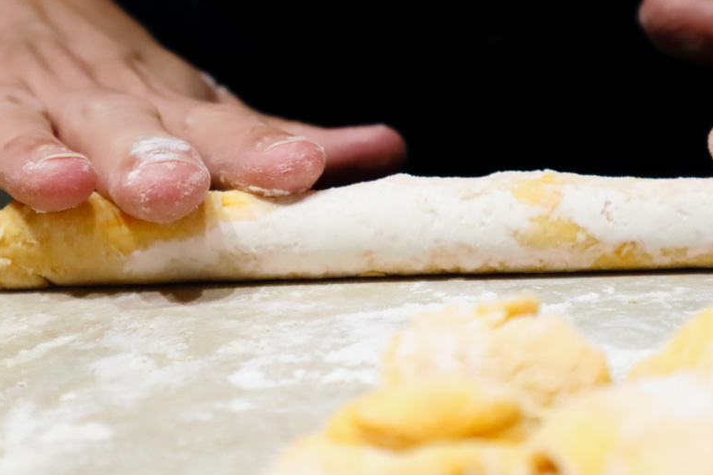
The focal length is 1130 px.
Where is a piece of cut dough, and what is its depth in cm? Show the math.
Location: (499, 351)
Endpoints: (390, 342), (604, 362)
Size in the image = sqrt((604 - 390)**2 + (362 - 342)**2) = 215 px
True size ~ 3.4 cm
Distance = focal length * true size / size in the image = 1130 * 3.4 / 215 = 17.9 cm
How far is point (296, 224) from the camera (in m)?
0.24
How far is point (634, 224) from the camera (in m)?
0.24
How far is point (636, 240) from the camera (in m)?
0.24
